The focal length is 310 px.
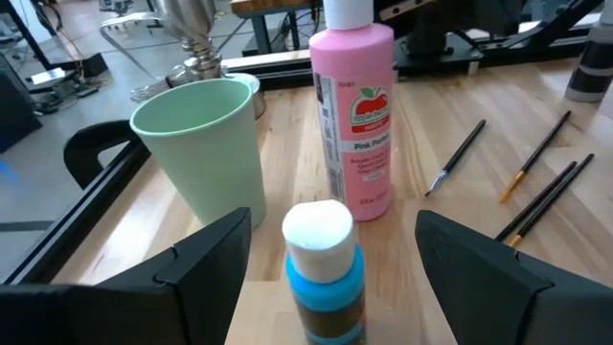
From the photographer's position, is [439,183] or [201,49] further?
[201,49]

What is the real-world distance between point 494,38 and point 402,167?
0.31 m

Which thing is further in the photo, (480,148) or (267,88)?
(267,88)

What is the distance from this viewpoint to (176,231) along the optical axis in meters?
0.27

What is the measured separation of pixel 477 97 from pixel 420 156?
0.476 ft

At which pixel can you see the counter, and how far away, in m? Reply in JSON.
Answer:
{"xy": [450, 125], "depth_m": 0.337}

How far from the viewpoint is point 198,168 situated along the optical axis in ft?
0.65

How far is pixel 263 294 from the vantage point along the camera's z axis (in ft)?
0.68

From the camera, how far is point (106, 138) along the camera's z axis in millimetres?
356

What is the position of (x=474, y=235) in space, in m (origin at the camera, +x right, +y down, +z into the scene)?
(0.045, 0.016, 0.084)

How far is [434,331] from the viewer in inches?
6.85

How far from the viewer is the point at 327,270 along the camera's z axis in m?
0.12

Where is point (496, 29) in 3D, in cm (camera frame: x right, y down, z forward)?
(13.4, -10.4, 21.9)

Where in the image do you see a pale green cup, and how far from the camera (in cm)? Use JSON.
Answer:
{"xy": [204, 152], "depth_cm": 19.2}

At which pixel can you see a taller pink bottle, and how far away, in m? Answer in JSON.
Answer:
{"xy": [356, 114], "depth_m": 0.188}

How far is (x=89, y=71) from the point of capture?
3452 mm

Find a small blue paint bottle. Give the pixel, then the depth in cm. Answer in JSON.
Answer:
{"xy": [322, 273], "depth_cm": 11.7}

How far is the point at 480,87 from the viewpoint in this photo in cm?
39.4

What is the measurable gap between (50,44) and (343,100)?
496.3cm

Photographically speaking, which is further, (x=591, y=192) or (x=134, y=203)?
(x=134, y=203)

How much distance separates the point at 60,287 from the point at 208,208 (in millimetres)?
198
